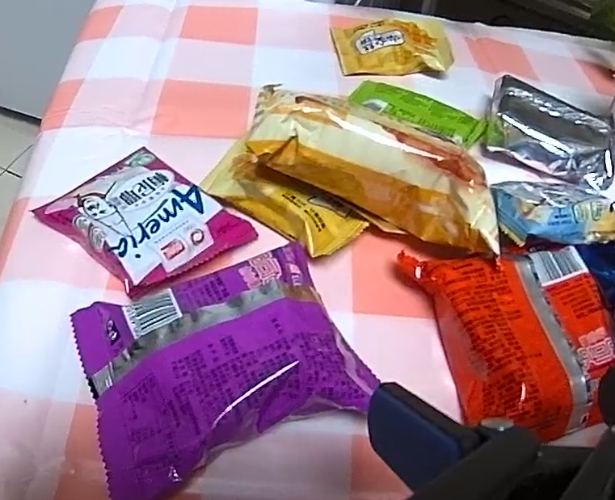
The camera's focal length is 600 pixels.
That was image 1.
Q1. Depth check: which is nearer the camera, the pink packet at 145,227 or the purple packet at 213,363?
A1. The purple packet, it seems.

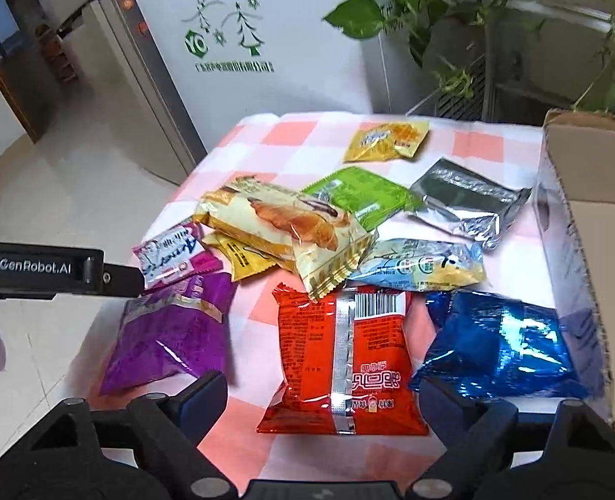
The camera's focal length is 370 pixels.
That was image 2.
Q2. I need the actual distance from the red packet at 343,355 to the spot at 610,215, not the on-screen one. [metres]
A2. approx 0.248 m

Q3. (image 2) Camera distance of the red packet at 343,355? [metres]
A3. Looks like 0.200 m.

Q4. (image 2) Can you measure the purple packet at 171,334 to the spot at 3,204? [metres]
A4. ~2.100 m

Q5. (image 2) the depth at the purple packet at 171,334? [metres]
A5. Approximately 0.226 m.

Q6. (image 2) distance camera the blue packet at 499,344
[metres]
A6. 0.157 m from the camera.

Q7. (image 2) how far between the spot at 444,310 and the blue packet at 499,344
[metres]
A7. approx 0.054 m

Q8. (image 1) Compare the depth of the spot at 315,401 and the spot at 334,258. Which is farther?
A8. The more distant is the spot at 334,258.

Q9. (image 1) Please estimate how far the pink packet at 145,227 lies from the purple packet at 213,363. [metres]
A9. Somewhere around 0.089 m.

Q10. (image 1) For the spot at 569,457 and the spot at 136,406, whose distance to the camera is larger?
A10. the spot at 136,406

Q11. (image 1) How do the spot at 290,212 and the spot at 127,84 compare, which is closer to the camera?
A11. The spot at 290,212 is the nearer one.

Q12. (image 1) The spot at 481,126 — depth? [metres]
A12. Maybe 0.356 m.

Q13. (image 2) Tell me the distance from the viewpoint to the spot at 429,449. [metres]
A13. 0.177 m from the camera.

